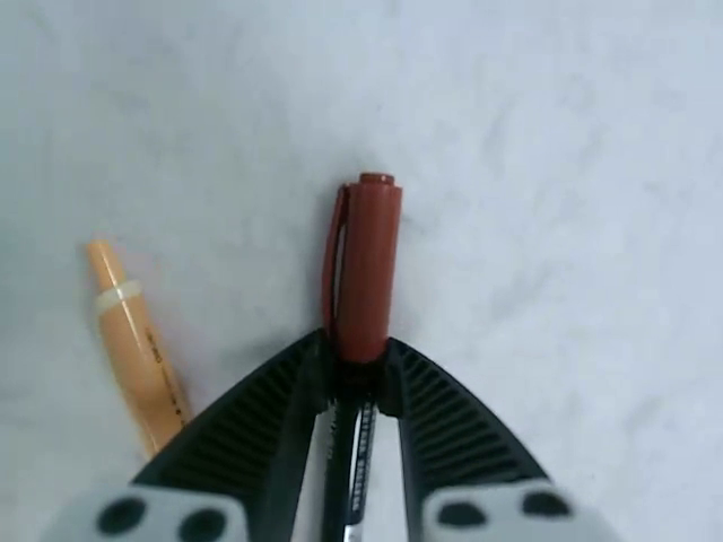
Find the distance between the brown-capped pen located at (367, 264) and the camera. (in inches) roughly 4.8 inches
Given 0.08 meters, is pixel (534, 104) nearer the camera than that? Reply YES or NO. NO
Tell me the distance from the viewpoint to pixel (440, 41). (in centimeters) roughly 12.2 centimeters
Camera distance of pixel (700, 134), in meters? roughly 0.133 meters
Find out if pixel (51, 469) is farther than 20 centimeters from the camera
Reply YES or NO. NO
